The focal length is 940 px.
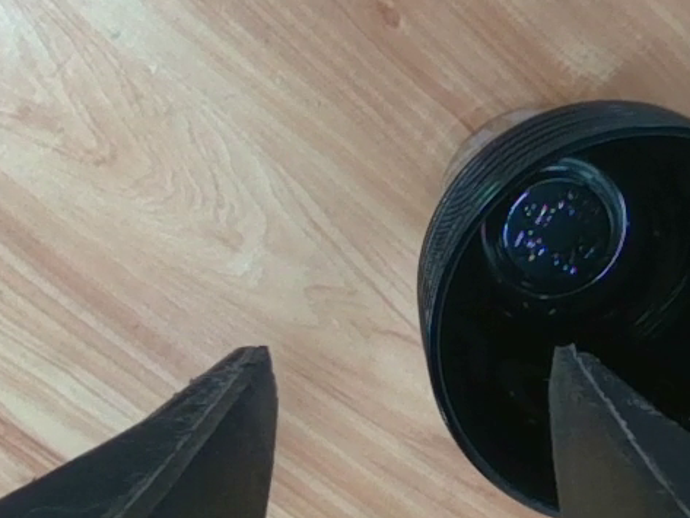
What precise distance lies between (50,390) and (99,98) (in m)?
0.10

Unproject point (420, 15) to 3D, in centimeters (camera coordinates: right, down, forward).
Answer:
(2.5, -7.7, 29.8)

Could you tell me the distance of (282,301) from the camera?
1.068 ft

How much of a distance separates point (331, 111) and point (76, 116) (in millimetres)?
82

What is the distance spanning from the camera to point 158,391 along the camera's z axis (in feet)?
1.10

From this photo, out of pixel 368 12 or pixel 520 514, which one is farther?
pixel 520 514

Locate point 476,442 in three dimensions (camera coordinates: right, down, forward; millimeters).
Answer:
(28, 39, 199)

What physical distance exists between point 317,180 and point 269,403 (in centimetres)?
17.8

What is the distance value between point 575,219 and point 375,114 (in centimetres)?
7.5

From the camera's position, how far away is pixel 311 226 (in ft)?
1.04

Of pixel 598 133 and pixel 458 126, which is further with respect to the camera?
pixel 458 126

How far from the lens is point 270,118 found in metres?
0.31

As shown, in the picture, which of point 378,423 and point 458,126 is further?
point 378,423

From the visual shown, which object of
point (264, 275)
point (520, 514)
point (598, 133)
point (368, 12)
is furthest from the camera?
point (520, 514)

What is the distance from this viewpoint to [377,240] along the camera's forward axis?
31.9 cm

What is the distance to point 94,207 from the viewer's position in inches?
12.50

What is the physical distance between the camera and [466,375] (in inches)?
8.39

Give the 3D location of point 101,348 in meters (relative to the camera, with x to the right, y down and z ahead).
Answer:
(-0.083, 0.031, 0.331)

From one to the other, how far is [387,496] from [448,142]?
5.21 inches

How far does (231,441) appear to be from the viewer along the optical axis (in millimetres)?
115

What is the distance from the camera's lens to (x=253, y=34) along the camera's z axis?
0.30m

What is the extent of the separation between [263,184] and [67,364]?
0.09 meters

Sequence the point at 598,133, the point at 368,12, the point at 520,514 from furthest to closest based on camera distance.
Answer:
the point at 520,514 > the point at 368,12 > the point at 598,133
